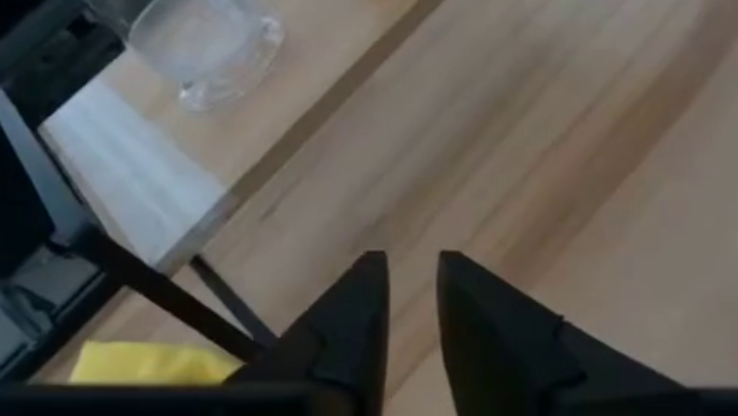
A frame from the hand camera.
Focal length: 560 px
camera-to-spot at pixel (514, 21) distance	44.9 centimeters
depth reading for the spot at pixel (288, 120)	23.8 centimeters
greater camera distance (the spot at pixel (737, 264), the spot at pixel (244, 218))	the spot at pixel (244, 218)
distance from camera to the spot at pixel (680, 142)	32.0 centimeters
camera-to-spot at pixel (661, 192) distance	30.8 centimeters
